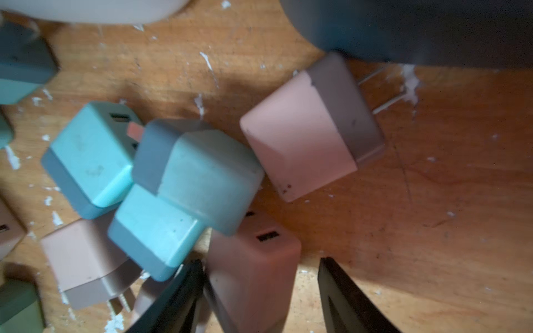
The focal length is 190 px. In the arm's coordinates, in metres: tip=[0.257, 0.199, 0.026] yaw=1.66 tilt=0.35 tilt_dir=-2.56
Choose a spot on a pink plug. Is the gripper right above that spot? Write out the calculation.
Pink plug: at (253, 274)
Where the gripper would land: (261, 268)
Offset right in the image ≈ 0.000 m
Offset up in the image ≈ 0.014 m, ignoring height (the point only appears below the landing spot because of the viewpoint)
Image right, in the arm's axes = (cos(yaw), sin(yaw)) = (cos(1.66), sin(1.66)) = (-0.089, 0.996)
Image up, in the arm's axes = (-sin(yaw), cos(yaw)) = (-0.996, -0.089)
Move = offset right × image right + offset up × image up = 0.000 × (-0.089, 0.996) + 0.014 × (-0.996, -0.089) = (-0.014, -0.001) m
Target = tip + move = (0.257, 0.199) + (-0.014, -0.001) = (0.243, 0.198) m
Length of the move = √((-0.014)² + (-0.001)²) = 0.014 m
Lined up (within 0.02 m)? 0.014 < 0.02, so yes
